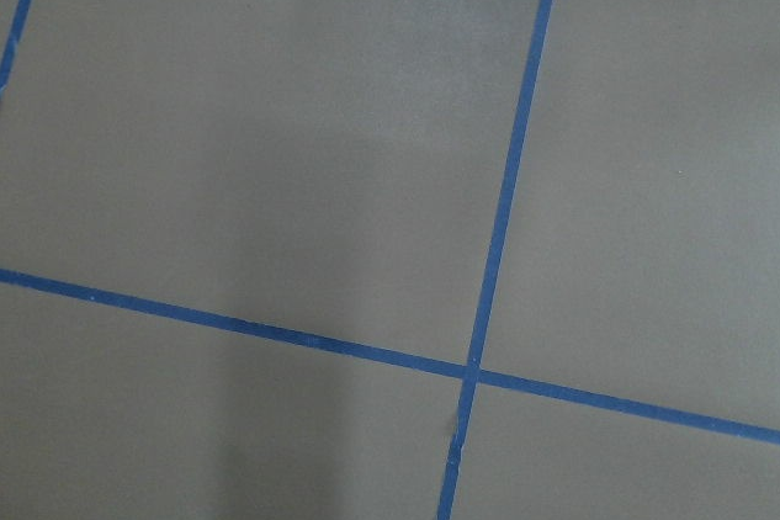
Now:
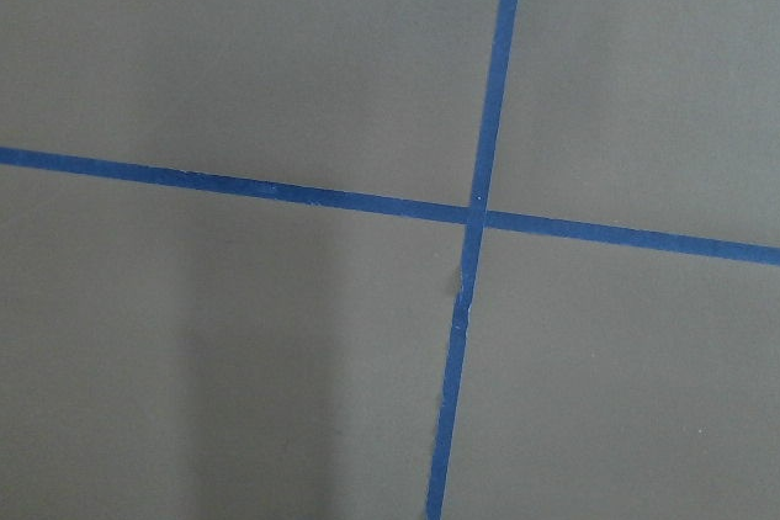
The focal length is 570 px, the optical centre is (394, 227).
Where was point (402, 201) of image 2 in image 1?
[413, 356]
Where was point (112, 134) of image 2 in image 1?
[192, 287]
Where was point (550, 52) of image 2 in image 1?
[532, 252]
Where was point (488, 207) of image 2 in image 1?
[481, 367]
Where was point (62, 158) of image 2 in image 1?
[149, 302]
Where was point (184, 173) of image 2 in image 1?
[245, 321]
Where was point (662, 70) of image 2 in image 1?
[615, 272]
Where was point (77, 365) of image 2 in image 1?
[134, 474]
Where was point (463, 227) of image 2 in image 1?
[461, 381]
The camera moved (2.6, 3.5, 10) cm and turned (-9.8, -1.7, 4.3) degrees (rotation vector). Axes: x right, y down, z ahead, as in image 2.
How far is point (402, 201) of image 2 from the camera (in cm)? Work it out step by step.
Match in image 1: (413, 356)
Lens distortion: small
Corrected for the turn = (413, 356) rotated by (9.8, 1.7, -4.3) degrees = (435, 254)
Parallax in y = 254 - 201 = 53 px
Pixels from centre = 254 - 227 = 27 px
Depth = (focal length * move down - pixels from centre * move ahead) / parallax = (570 * 3.5 - 27 * 10) / 53 = (1995 - 270) / 53 = 1725 / 53 = 32.5 cm
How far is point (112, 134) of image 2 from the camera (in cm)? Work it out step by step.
Match in image 1: (192, 287)
Lens distortion: small
Corrected for the turn = (192, 287) rotated by (9.8, 1.7, -4.3) degrees = (213, 203)
Parallax in x = 213 - 112 = 101 px
Pixels from centre = 213 - 394 = -181 px
Depth = (focal length * move right - pixels from centre * move ahead) / parallax = (570 * 2.6 - (-181) * 10) / 101 = (1482 - (-1810)) / 101 = 3292 / 101 = 32.6 cm
